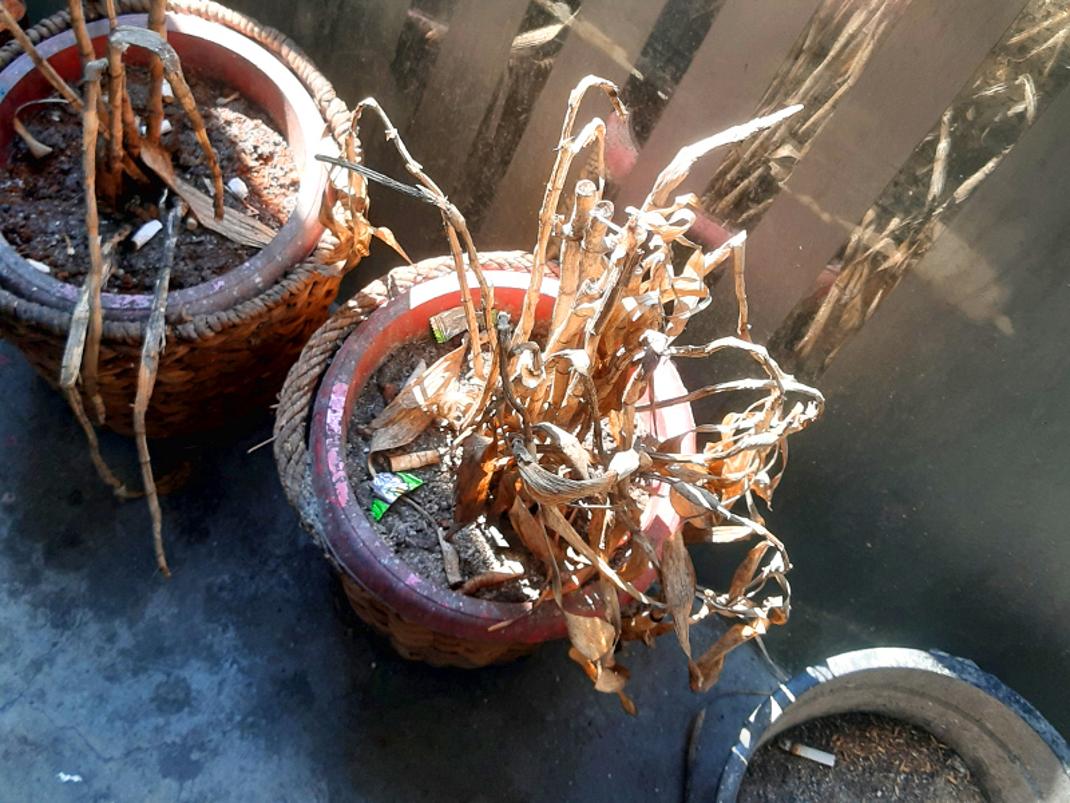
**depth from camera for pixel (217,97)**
I'd estimate 855 mm.

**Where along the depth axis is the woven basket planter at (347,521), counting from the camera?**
691 mm from the camera.

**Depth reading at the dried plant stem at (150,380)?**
About 642 mm.

